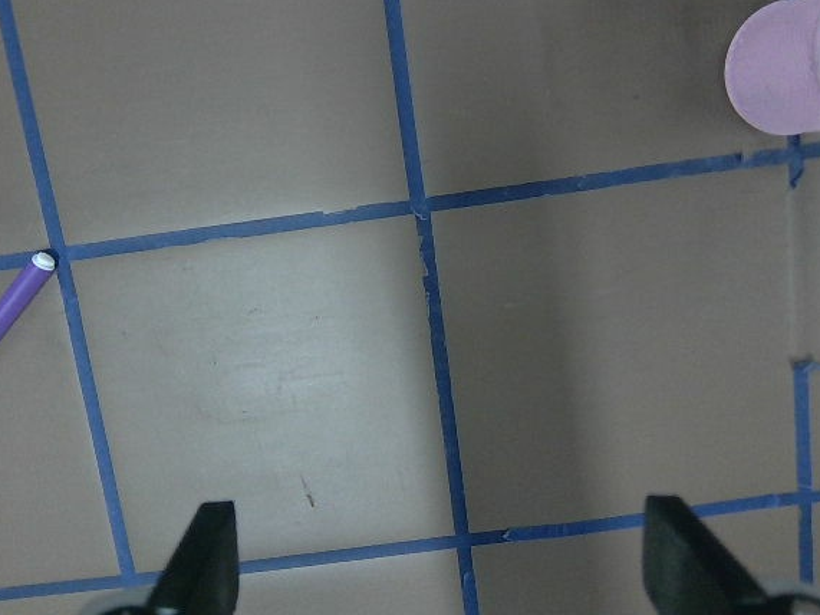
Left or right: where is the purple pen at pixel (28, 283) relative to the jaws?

left

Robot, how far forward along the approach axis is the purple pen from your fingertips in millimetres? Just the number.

272

